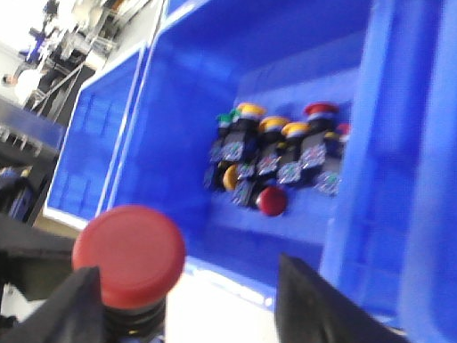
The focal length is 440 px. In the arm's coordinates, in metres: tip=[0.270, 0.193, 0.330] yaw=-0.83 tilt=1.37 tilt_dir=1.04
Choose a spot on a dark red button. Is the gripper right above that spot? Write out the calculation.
Dark red button: pixel (135, 244)
Where the gripper would land: (265, 322)
Offset right in the image ≈ -0.013 m
Offset up in the image ≈ 0.021 m
Image right, in the arm's axes = (cos(yaw), sin(yaw)) = (cos(-0.83), sin(-0.83)) = (0.675, -0.738)
Image up, in the arm's axes = (-sin(yaw), cos(yaw)) = (0.738, 0.675)
Move = offset right × image right + offset up × image up = -0.013 × (0.675, -0.738) + 0.021 × (0.738, 0.675) = (0.007, 0.024) m
New position = tip + move = (0.270, 0.193) + (0.007, 0.024) = (0.277, 0.217) m
Length of the move = √(0.007² + 0.024²) = 0.025 m
Lined up (within 0.02 m)? 0.025 ≥ 0.02, so no
